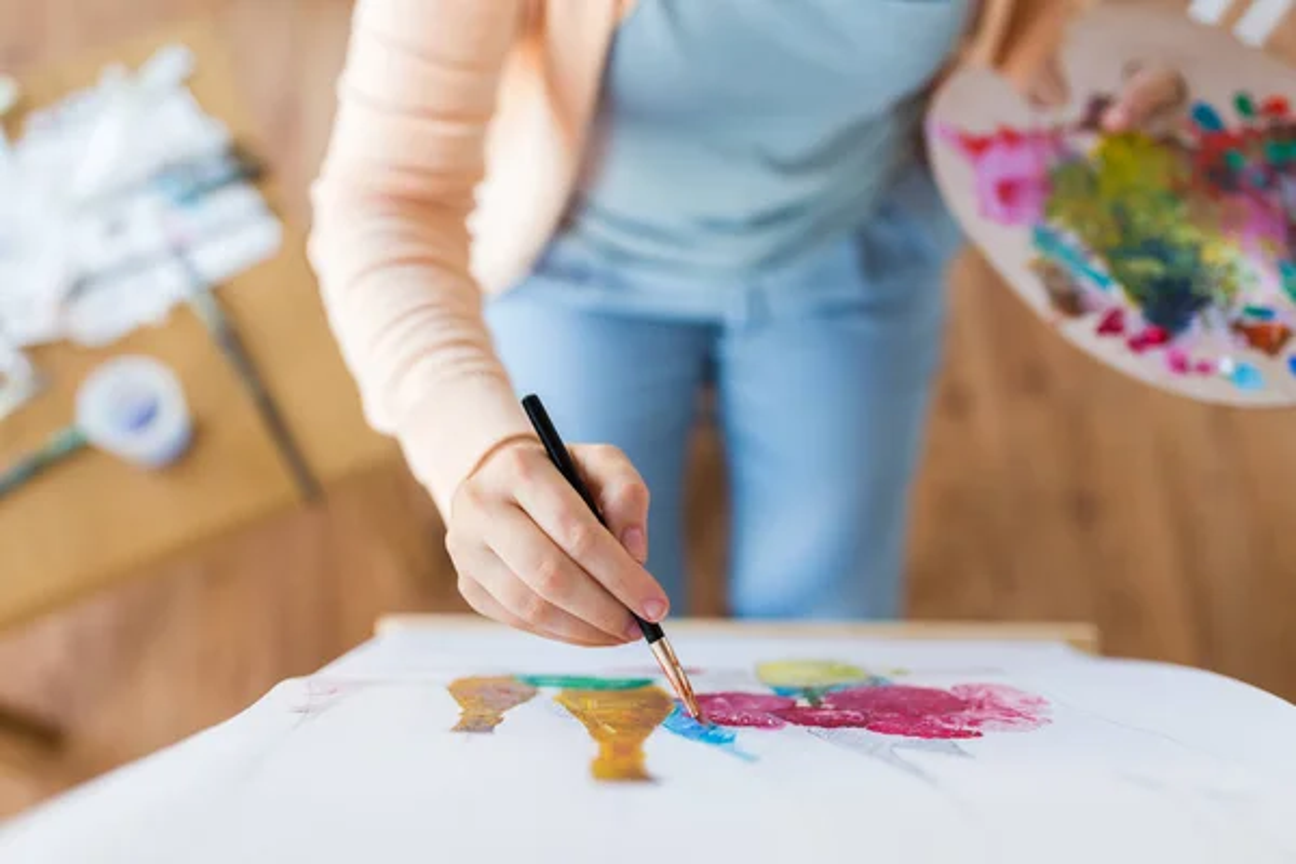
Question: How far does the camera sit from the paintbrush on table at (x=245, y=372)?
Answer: I'd estimate 1178 mm.

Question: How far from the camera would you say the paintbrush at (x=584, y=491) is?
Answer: About 741 mm from the camera.

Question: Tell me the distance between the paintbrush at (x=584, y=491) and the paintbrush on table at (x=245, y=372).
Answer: About 516 mm, straight-line.

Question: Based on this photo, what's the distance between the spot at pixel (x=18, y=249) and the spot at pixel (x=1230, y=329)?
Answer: I'd say 873 mm.

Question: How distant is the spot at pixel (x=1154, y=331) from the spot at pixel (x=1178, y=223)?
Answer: 91 mm

